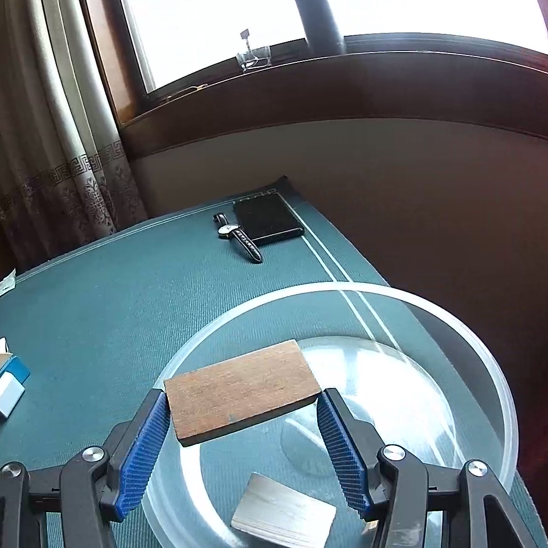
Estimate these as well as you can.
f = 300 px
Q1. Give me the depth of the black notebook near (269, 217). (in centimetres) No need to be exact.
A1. Close to 42cm.

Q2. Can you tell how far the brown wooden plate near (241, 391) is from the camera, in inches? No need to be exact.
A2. The camera is 5in from the brown wooden plate near (241, 391).

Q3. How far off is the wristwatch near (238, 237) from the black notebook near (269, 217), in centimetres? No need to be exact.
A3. Roughly 8cm in a straight line.

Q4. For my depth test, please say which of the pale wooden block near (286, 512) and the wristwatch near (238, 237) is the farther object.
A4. The wristwatch is deeper.

